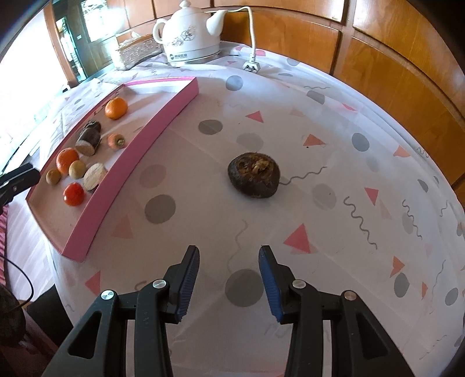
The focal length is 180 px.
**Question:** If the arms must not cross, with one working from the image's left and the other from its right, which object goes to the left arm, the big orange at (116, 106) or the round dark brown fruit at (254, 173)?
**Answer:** The big orange.

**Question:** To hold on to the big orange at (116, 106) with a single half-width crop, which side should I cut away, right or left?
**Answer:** Right.

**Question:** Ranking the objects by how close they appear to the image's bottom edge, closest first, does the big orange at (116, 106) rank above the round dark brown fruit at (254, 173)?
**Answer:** No.

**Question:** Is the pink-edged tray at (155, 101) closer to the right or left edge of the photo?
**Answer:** Left.

